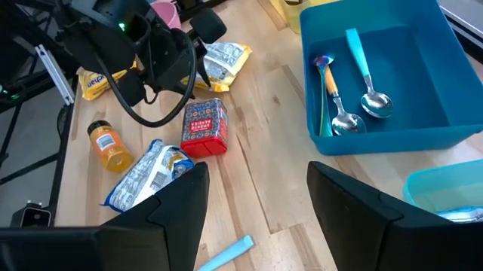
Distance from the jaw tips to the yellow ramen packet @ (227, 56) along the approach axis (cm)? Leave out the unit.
38.6
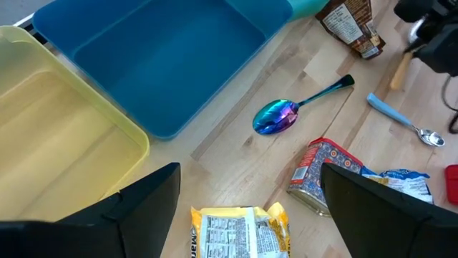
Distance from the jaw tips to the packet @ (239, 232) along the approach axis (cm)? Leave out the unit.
10.3
